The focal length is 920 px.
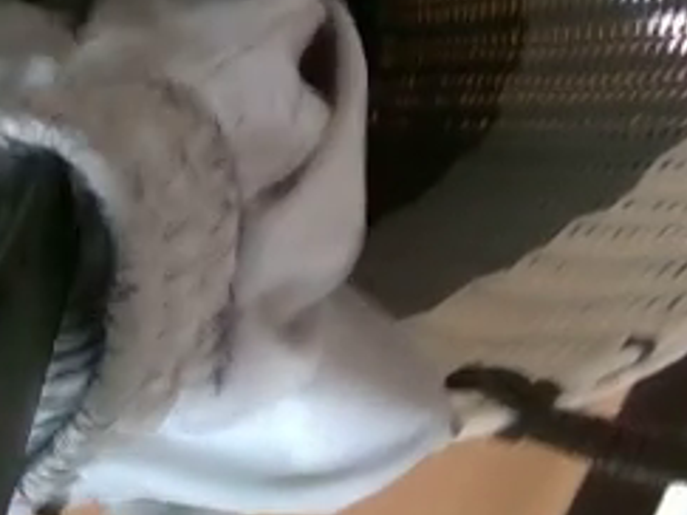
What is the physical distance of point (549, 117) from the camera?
57.0 centimetres

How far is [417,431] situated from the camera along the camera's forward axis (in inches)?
8.88

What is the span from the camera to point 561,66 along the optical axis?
0.58 metres

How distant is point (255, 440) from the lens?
0.21 m

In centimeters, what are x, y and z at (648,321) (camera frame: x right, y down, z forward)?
(9.5, 2.0, 28.7)

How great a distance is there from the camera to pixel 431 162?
0.61 metres

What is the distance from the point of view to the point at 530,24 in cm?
60.1

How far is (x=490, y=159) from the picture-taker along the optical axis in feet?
1.89

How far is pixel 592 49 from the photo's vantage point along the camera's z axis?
0.57m

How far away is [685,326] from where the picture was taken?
10.89 inches

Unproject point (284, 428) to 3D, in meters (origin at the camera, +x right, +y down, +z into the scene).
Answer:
(-0.013, 0.039, 0.212)

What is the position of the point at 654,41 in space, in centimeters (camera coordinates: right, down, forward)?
(18.2, -12.6, 53.5)
